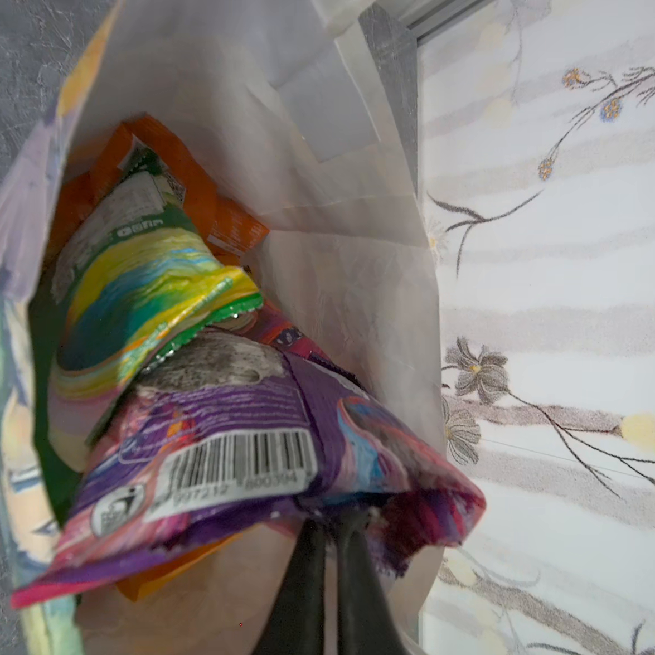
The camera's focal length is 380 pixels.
The gap from the gripper tips to the paper bag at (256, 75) is around 15.4 cm.
